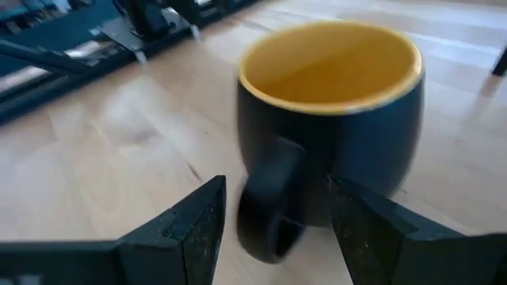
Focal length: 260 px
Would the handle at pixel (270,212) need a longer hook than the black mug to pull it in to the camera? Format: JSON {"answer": "no"}
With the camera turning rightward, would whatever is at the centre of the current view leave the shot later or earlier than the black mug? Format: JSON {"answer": "earlier"}
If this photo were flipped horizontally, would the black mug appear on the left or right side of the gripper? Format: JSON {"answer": "left"}
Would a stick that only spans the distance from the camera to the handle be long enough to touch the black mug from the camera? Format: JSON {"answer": "no"}
